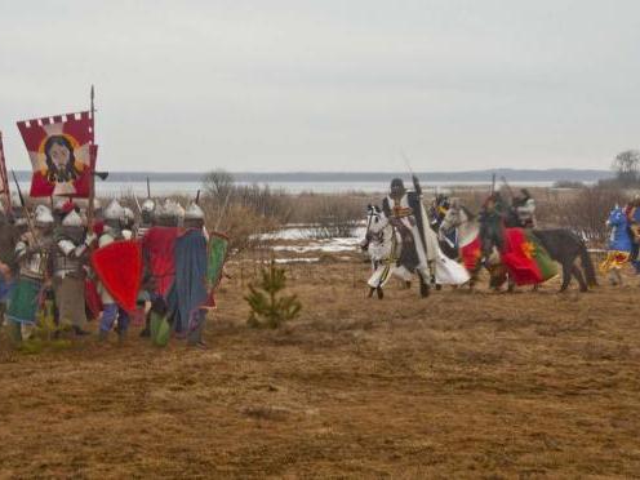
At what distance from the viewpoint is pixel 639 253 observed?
649 inches

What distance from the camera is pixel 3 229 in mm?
10658

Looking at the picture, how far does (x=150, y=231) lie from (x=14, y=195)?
271cm

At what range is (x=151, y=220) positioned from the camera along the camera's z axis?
443 inches

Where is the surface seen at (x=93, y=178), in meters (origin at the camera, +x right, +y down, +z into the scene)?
(-2.64, -0.71, 10.50)

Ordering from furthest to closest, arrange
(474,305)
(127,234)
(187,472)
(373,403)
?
(474,305) → (127,234) → (373,403) → (187,472)

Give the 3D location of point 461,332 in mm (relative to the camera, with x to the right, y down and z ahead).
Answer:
(1822, 1189, 11578)

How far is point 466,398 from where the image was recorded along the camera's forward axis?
8153 mm

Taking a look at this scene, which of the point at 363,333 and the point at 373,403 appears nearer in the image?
the point at 373,403

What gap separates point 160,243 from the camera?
1045cm

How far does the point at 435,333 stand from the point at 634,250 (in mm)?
6753

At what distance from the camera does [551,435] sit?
684 centimetres

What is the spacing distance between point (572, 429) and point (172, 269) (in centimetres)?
509

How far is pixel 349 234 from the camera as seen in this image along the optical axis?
31.8 metres

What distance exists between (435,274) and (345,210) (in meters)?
19.0

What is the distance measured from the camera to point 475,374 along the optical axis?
9.14 m

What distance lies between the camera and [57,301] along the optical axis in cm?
1068

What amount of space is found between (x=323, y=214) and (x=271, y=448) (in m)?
27.0

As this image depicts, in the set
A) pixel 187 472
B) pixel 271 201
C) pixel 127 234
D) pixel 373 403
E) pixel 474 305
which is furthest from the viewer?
pixel 271 201

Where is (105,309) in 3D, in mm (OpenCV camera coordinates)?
(-2556, 822, 10726)

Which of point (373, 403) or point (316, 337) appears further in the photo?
point (316, 337)

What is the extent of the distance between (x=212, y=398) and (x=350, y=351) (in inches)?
101

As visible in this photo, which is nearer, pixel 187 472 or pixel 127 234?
pixel 187 472
